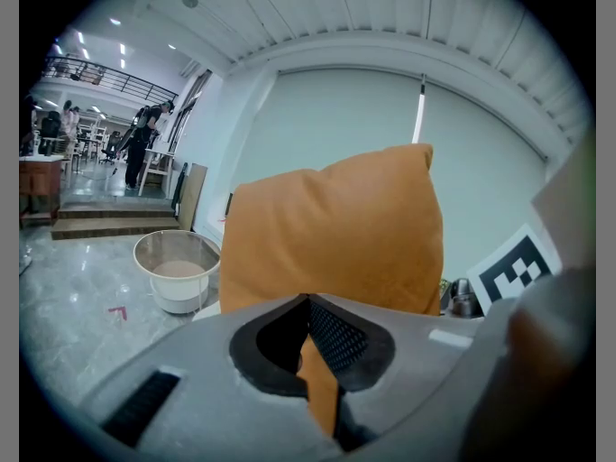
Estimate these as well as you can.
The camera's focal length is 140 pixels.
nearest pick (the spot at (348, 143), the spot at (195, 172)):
the spot at (348, 143)
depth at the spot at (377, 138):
90.3 cm
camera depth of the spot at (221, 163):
136.8 cm
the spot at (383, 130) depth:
87.6 cm
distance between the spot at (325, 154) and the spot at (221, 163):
121.7 cm
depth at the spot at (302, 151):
116.3 cm
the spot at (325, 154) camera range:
108.3 cm
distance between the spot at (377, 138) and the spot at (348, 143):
24.0 cm
